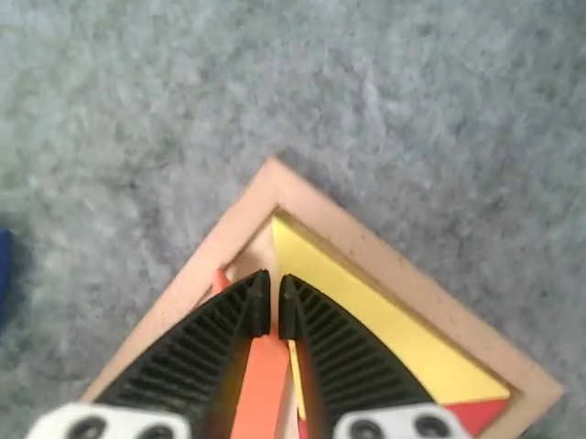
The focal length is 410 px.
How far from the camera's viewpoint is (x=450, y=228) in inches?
5.18

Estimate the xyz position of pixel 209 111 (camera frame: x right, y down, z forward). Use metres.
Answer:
(-0.024, -0.031, 0.124)

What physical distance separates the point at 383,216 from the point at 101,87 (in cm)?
9.4

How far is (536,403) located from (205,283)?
0.376 ft

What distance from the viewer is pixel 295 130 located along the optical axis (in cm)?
12.5

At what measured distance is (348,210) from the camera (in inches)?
5.15

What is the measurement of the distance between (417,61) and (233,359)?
9.5cm

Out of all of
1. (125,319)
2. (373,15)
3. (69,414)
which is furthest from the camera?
(125,319)

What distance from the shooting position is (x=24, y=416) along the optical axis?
0.494 ft

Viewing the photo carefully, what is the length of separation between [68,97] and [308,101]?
2.81 inches

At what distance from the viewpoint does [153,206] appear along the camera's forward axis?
0.131m

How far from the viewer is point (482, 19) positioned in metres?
0.117

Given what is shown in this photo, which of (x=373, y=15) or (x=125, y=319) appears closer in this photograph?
(x=373, y=15)

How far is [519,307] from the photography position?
137 millimetres

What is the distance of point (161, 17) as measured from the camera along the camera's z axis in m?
0.119

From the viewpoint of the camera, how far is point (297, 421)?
0.144m

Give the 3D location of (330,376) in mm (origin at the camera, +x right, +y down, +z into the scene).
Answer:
(9, 33, 86)

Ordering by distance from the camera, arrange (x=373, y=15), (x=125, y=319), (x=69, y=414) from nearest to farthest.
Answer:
(x=69, y=414) < (x=373, y=15) < (x=125, y=319)

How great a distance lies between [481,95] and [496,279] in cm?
5.8

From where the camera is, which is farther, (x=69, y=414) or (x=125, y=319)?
(x=125, y=319)

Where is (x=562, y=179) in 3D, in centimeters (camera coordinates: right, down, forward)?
(8.4, -1.1, 12.7)

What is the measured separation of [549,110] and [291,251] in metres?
0.087

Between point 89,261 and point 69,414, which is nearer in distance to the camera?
point 69,414
